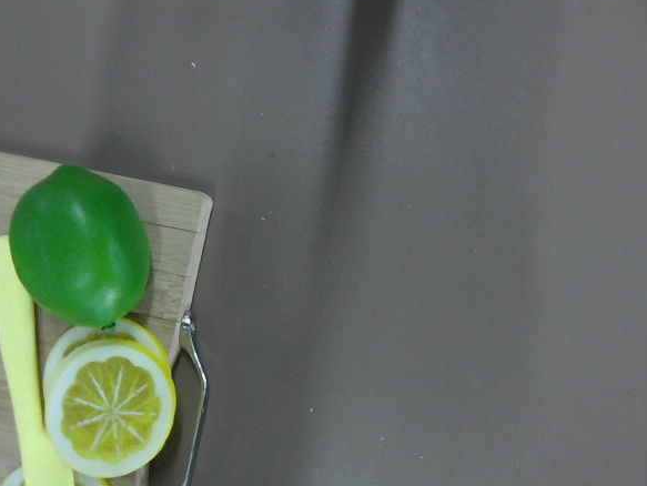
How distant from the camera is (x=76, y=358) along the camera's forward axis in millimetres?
235

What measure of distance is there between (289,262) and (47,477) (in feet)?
0.488

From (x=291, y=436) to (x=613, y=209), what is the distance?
210 mm

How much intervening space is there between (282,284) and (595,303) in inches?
6.56

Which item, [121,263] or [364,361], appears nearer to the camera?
[121,263]

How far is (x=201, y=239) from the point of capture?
10.36 inches

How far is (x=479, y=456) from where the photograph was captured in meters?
0.265

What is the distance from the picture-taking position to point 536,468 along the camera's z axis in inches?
10.42

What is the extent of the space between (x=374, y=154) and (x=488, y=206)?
68mm

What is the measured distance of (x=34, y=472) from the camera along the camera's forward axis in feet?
0.777

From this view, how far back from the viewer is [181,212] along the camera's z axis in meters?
0.258

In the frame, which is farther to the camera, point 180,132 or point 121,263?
point 180,132

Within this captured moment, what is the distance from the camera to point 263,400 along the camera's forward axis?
268 mm

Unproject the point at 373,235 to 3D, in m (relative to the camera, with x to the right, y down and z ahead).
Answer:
(0.027, -0.004, 0.273)

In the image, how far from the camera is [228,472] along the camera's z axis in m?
0.265

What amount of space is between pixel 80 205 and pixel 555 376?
0.802 ft

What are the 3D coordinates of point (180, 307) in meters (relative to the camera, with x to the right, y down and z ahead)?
(-0.071, 0.032, 0.256)

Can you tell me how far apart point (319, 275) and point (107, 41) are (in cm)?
17.3

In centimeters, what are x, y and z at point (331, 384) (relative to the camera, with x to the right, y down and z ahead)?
(0.4, 7.4, 26.8)

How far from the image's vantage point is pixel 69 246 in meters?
0.211
